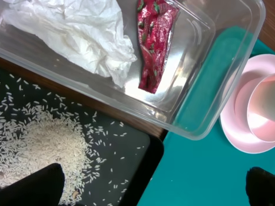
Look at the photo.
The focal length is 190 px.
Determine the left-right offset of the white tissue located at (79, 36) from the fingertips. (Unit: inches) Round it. 4 left
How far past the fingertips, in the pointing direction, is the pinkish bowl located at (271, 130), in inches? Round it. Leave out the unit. 10
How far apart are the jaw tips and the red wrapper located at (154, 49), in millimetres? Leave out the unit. 199
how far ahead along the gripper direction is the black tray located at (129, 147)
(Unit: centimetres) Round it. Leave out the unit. 18
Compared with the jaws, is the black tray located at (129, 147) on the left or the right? left
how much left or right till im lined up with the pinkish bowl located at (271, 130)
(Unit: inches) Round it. 9 right
